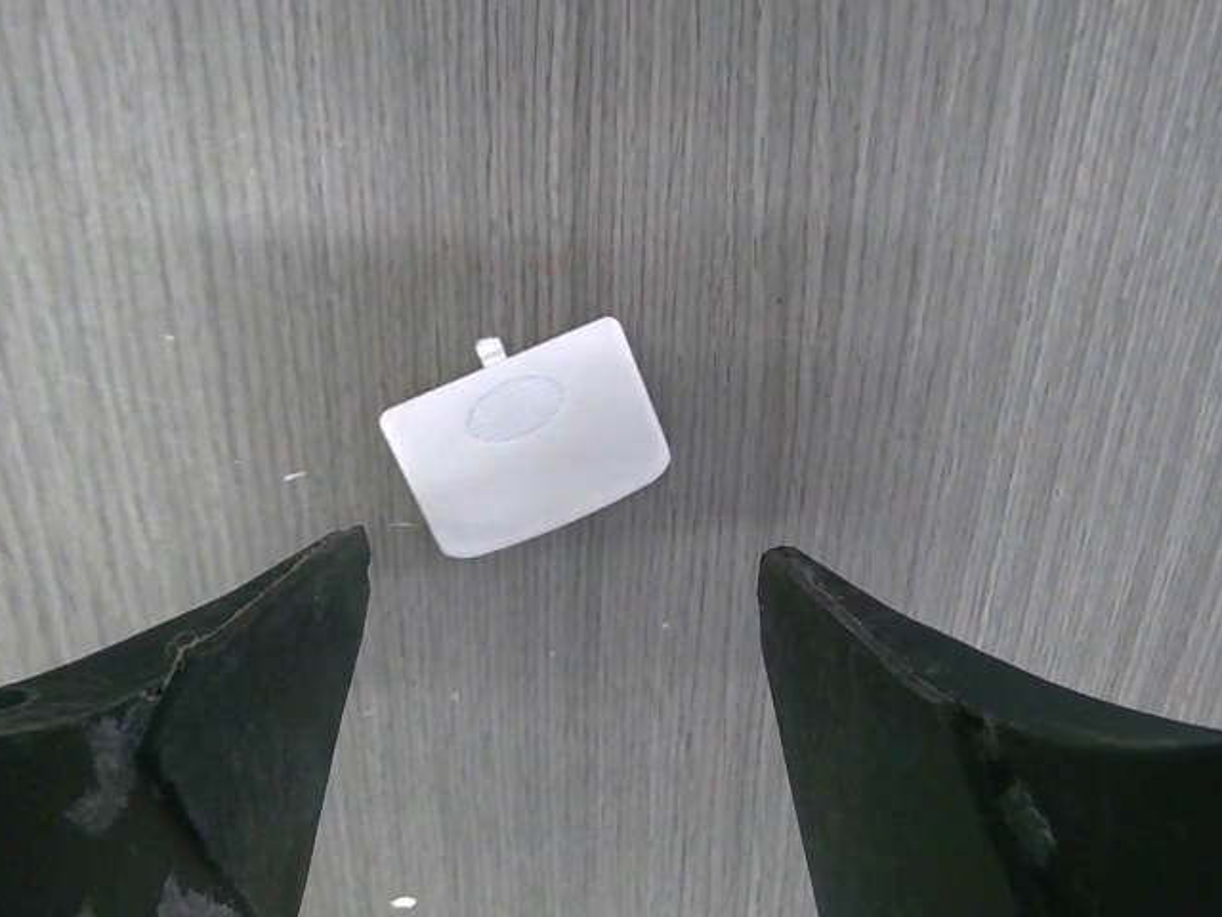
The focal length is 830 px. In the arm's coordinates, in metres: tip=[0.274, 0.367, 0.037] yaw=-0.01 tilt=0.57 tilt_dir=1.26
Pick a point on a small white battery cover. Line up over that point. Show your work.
Small white battery cover: at (527, 444)
Where the gripper would land: (548, 527)
Offset right in the picture ≈ -0.004 m
Offset up in the picture ≈ 0.017 m
Picture right, in the arm's axes = (cos(yaw), sin(yaw)) = (cos(-0.01), sin(-0.01)) = (1.000, -0.010)
Picture up, in the arm's axes = (-sin(yaw), cos(yaw)) = (0.010, 1.000)
Move = offset right * picture right + offset up * picture up = -0.004 * (1.000, -0.010) + 0.017 * (0.010, 1.000) = (-0.004, 0.017) m
Target = tip + move = (0.274, 0.367) + (-0.004, 0.017) = (0.270, 0.384) m
Distance to move = sqrt((-0.004)^2 + 0.017^2) = 0.017 m
Lined up before the move (within 0.02 m)? 0.017 < 0.02, so yes
